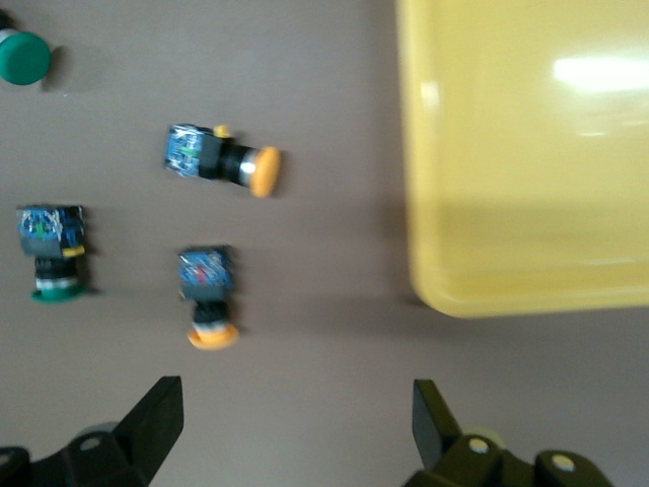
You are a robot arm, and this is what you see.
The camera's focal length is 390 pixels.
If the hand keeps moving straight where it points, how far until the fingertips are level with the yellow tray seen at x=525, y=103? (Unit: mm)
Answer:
around 136mm
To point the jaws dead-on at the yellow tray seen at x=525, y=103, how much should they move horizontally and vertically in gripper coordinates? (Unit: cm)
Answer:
16cm to the right, 15cm up
